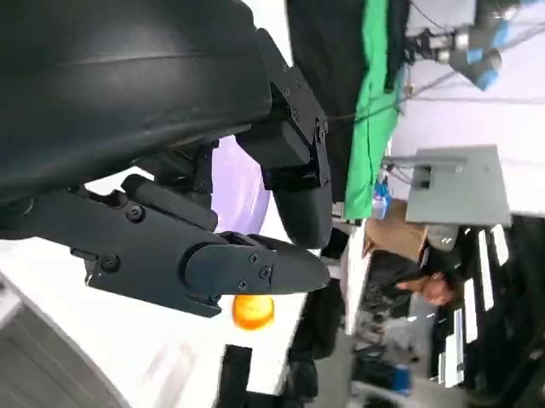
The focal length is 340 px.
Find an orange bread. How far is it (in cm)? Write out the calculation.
Pixel: (253, 312)
Edges: (232, 312), (274, 312)
Size in the image = 274 - 232 = 42 px
Physical size ≈ 6.1 cm
Distance from the camera = focal length × physical size / size in the image = 340 × 6.1 / 42 = 49.4 cm
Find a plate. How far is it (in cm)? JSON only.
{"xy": [243, 182], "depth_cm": 45.5}
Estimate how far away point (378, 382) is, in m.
4.86
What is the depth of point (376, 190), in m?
1.36
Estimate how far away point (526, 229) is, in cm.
407.6
